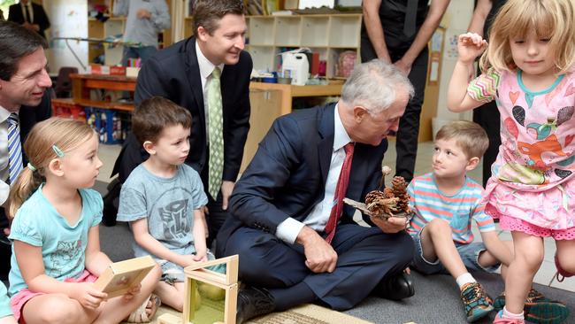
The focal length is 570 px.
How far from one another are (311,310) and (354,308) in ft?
0.46

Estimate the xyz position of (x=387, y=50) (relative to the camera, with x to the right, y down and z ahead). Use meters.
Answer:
(0.52, -0.58, 2.95)

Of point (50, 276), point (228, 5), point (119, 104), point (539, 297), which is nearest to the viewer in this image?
point (50, 276)

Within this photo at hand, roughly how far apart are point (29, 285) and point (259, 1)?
488 cm

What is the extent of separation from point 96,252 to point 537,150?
1207 mm

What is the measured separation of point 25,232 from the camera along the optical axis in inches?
53.4

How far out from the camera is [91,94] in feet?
18.1

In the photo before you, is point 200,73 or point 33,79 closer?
point 33,79

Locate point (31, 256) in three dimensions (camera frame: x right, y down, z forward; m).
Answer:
(-0.62, 0.23, 1.37)

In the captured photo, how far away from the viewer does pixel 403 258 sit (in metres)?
1.71

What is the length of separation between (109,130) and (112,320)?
3.54 meters

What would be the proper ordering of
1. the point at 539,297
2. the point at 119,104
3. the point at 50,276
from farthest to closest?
1. the point at 119,104
2. the point at 539,297
3. the point at 50,276

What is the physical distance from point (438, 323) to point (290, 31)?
4.52 m

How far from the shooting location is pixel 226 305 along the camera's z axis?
1.28 meters

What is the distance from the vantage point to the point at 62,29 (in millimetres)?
8500

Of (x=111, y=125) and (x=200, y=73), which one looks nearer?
(x=200, y=73)

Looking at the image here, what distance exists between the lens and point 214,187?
2.23 metres

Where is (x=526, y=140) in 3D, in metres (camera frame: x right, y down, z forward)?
(0.62, -0.06, 1.47)

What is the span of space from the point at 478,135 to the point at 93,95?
4.51m

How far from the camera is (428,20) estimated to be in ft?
9.43

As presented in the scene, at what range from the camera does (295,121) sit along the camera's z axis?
172 cm

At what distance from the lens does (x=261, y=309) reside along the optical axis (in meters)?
1.57

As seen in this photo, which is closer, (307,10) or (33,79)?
(33,79)
